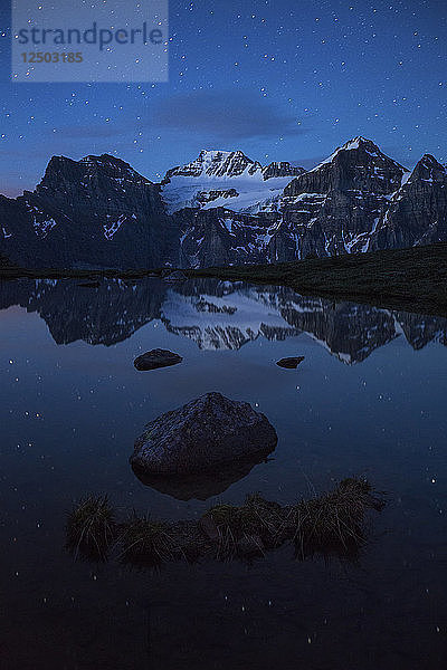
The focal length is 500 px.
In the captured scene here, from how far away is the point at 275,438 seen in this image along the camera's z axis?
14.1 metres

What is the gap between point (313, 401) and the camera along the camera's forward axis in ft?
60.7

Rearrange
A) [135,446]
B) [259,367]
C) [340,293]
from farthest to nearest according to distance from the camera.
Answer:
[340,293] → [259,367] → [135,446]

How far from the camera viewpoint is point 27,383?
2106 centimetres

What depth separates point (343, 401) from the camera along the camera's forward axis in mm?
18422

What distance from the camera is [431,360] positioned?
86.1ft

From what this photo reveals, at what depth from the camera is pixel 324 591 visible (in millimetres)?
7754

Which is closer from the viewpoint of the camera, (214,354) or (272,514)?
(272,514)

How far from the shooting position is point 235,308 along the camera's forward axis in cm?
5706

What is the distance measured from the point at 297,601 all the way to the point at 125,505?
434cm

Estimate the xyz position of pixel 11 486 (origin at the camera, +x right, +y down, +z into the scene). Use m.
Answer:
(-4.74, 3.39, 11.31)

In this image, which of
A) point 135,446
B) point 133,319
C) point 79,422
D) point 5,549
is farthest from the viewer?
point 133,319

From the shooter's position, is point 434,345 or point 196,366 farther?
point 434,345

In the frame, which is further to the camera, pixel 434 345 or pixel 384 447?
pixel 434 345

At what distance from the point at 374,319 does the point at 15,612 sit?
39754mm

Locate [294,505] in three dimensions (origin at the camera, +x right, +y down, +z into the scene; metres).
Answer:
(1.46, 3.51, 10.39)

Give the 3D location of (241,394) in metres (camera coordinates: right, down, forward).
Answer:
(0.72, 2.34, 19.80)

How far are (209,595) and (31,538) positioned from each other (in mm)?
3589

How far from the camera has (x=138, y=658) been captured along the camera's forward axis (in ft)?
21.4

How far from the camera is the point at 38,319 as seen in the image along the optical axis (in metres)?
44.5

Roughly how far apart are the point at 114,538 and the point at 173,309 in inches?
1859

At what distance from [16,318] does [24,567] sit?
40.7m

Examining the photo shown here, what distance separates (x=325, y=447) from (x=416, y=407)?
5.71 m
